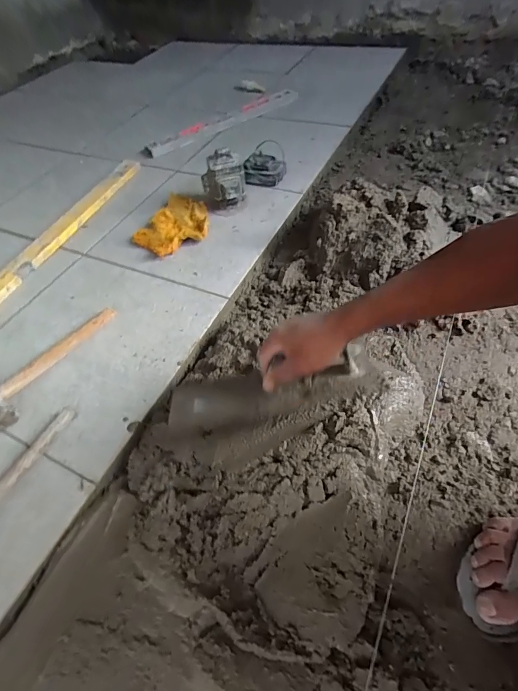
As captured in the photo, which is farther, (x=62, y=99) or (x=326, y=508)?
(x=62, y=99)

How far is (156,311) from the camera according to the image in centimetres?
73.1

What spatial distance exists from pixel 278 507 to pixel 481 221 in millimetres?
755

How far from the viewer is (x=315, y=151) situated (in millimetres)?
1185

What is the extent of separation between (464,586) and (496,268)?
1.252ft

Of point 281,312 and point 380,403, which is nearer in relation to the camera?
point 380,403

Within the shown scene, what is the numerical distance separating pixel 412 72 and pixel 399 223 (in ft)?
3.54

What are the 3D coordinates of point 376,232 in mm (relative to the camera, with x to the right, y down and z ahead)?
(236, -227, 728)

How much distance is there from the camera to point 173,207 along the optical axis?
901mm

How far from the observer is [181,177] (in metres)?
1.06

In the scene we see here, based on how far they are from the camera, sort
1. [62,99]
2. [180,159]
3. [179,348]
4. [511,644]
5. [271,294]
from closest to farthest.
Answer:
[511,644], [179,348], [271,294], [180,159], [62,99]

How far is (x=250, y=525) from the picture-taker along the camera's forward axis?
18.93 inches

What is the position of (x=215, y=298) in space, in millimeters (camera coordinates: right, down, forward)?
(-88, -96, 739)

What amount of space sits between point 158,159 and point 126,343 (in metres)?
0.71

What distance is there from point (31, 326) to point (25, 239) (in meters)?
0.37

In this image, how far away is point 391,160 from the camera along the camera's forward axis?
3.465ft

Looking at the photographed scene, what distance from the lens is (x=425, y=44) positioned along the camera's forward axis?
55.96 inches

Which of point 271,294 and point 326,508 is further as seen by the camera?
point 271,294

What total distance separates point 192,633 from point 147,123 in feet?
5.04

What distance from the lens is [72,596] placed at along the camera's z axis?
17.62 inches

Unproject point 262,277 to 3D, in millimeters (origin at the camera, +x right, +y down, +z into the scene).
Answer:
(9, -152, 810)

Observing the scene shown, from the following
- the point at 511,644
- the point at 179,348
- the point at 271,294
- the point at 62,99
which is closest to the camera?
the point at 511,644

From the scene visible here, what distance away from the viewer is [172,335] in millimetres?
691
